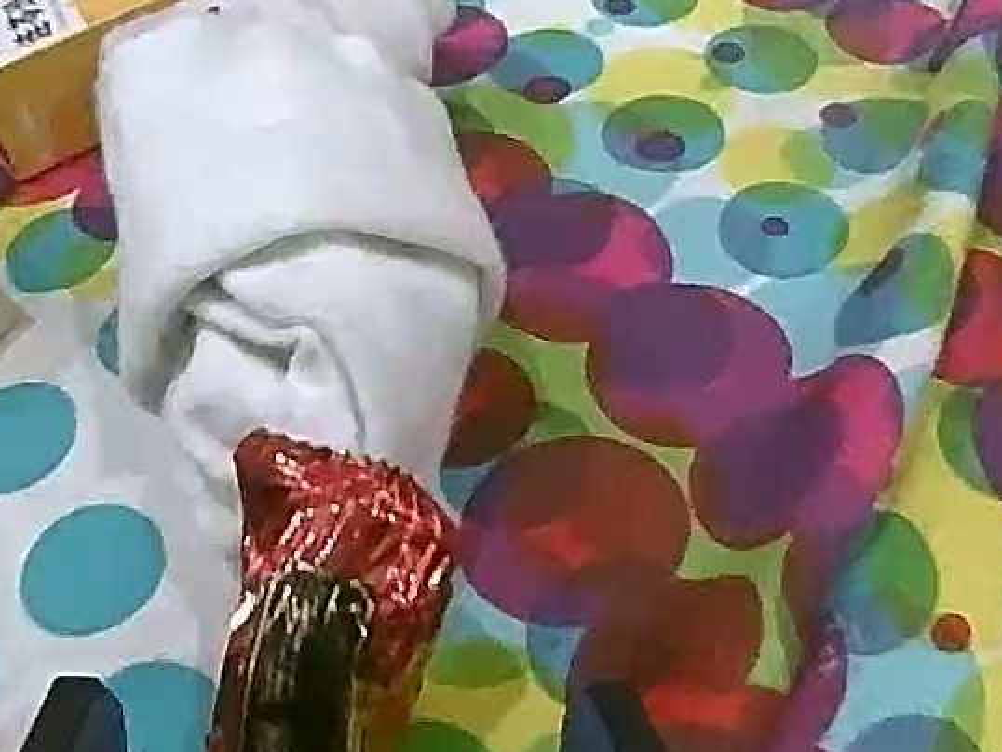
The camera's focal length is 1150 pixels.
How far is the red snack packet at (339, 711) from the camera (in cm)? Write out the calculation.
True span ≈ 2.3 cm
Endpoints: (216, 690), (411, 724)
Apparent span = √((411 − 216)² + (724 − 690)²) = 198 px
Depth = focal length × true span ÷ apparent span = 1150 × 2.3 ÷ 198 = 13.4 cm
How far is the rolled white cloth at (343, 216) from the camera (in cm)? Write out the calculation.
True span ≈ 5.1 cm
Endpoints: (117, 234), (481, 206)
Apparent span = √((481 − 117)² + (234 − 206)²) = 365 px
Depth = focal length × true span ÷ apparent span = 1150 × 5.1 ÷ 365 = 16.1 cm
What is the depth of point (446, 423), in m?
0.157
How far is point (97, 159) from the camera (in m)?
0.245
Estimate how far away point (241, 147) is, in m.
0.158
